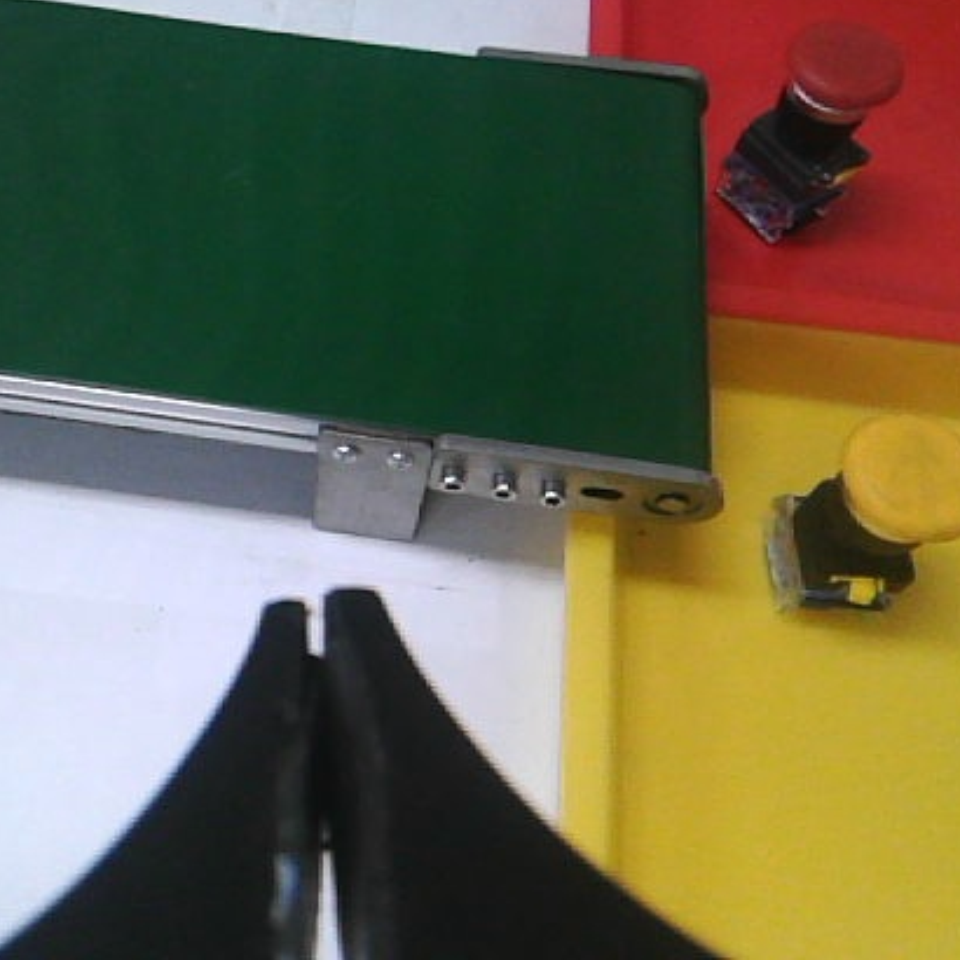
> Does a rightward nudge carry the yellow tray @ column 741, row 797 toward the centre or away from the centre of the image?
away from the centre
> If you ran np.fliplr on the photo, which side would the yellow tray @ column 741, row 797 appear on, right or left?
left
